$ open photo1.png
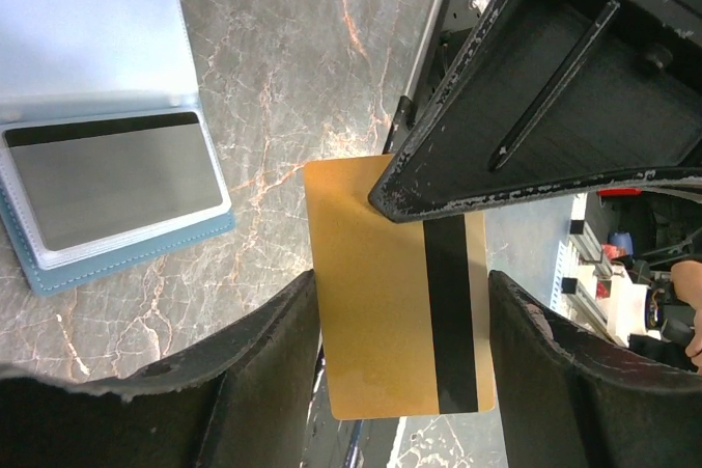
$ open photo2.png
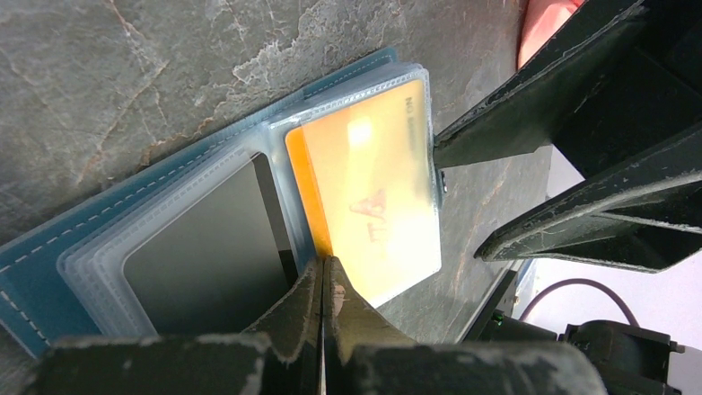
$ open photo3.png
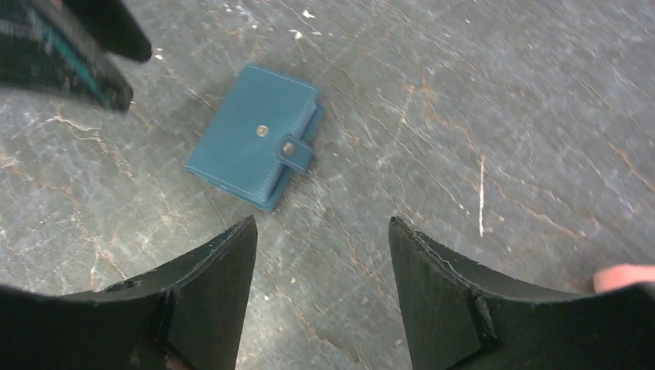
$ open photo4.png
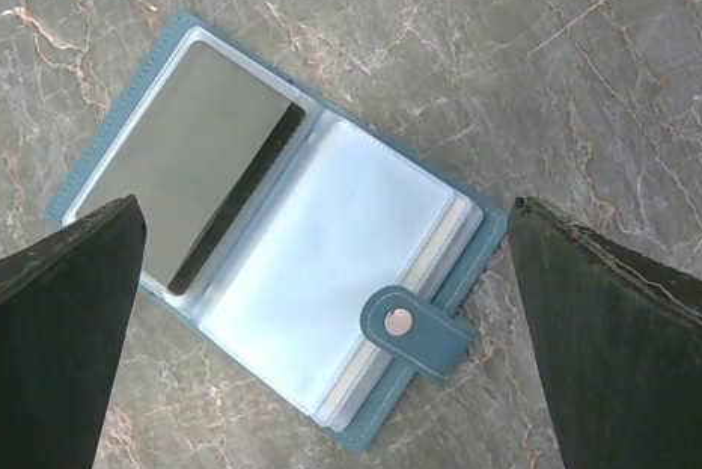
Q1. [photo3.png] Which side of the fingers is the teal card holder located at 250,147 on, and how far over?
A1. For the teal card holder located at 250,147: 56 mm to the left.

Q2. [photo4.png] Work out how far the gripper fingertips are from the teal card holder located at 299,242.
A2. Estimated at 94 mm.

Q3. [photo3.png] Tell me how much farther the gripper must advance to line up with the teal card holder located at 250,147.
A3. The teal card holder located at 250,147: 103 mm.

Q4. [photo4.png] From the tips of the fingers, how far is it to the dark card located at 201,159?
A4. The gap is 113 mm.

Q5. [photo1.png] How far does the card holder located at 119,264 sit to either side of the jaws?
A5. Maybe 144 mm to the left.

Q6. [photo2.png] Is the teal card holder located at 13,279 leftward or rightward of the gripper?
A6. Pretty sure it's left.

